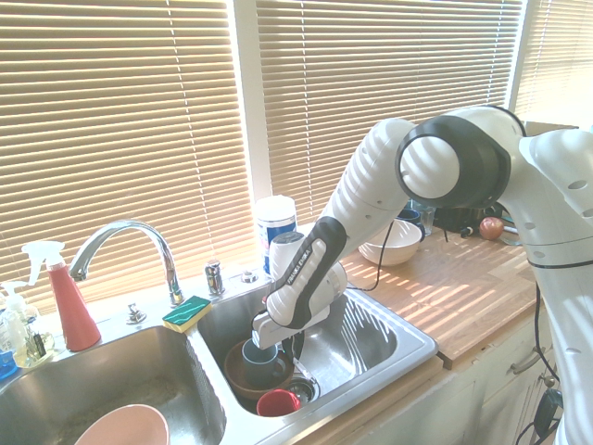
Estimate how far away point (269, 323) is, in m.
0.804
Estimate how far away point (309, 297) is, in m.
0.627
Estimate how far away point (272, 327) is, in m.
0.819
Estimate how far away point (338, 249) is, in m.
0.570
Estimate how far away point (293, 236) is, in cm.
76.7
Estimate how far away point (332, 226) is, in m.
0.565
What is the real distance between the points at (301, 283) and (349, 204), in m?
0.163
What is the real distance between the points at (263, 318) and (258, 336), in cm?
4.2
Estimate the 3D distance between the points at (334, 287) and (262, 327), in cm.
19.9
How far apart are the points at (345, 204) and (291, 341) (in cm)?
44.9
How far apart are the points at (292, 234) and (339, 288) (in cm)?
15.4
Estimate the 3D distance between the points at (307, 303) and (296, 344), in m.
0.301
